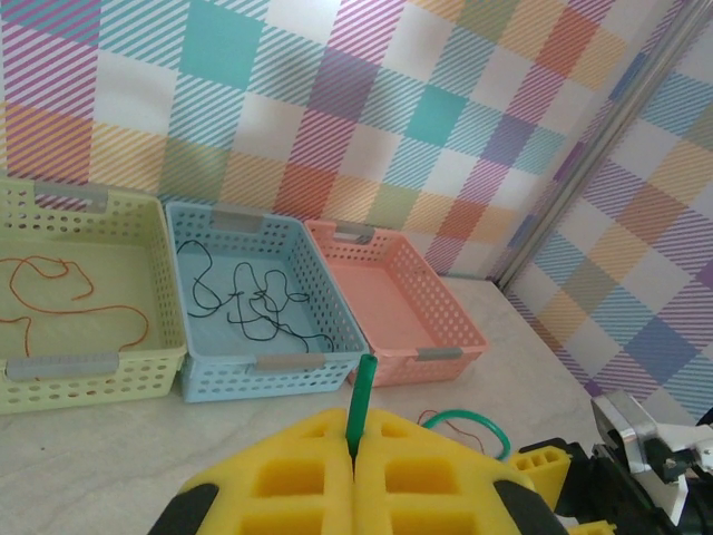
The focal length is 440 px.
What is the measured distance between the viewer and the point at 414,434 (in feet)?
0.257

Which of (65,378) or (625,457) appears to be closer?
(625,457)

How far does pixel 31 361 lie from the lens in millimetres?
353

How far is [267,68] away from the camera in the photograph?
1.902 feet

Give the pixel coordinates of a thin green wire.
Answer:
(359, 392)

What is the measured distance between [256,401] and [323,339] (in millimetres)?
134

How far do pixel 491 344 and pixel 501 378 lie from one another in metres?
0.080

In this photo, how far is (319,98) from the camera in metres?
0.630

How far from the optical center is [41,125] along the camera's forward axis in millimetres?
528

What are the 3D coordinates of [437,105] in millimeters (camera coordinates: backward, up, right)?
(-705, 265, 141)

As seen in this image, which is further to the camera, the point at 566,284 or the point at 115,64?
the point at 566,284

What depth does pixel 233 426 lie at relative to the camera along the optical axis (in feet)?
1.541

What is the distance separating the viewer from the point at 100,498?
0.368 metres

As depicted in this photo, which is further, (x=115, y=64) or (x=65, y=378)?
(x=115, y=64)

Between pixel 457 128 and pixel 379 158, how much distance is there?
0.148m

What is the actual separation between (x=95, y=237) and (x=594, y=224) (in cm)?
90.2

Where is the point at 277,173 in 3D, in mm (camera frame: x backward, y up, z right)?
(-681, 149, -112)

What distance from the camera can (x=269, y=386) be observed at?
1.621ft
